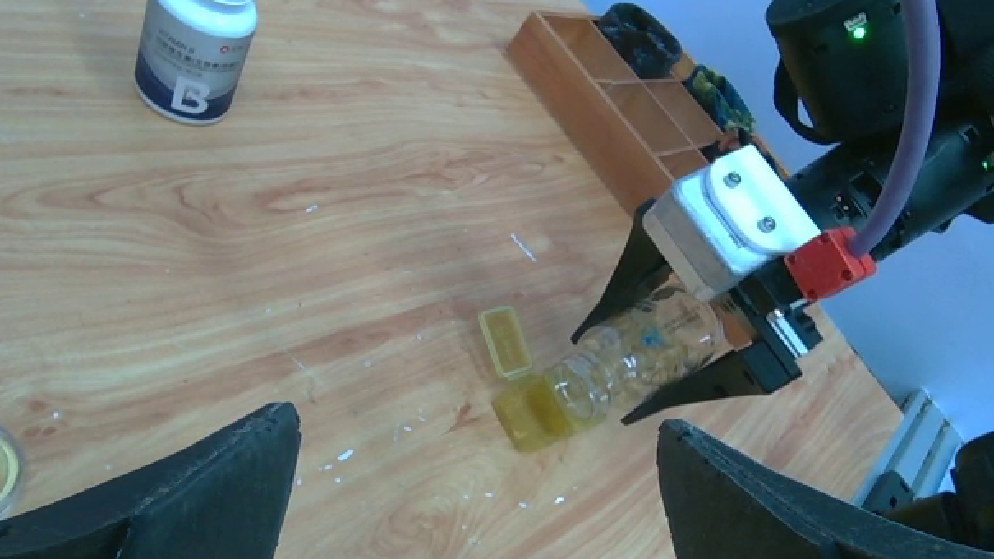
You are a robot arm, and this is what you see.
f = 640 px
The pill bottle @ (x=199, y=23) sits 27 cm from the gripper's fingertips.
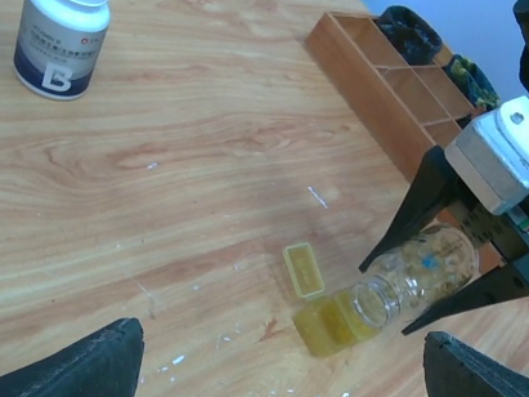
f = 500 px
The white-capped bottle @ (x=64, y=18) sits 27 cm from the gripper's fingertips.
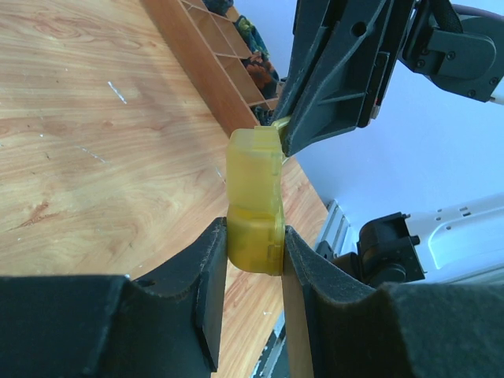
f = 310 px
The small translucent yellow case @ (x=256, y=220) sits 3 cm from the gripper's fingertips.
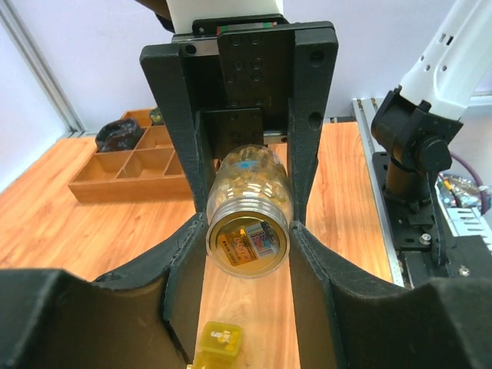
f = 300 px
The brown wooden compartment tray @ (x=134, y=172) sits 45 cm from the gripper's fingertips.
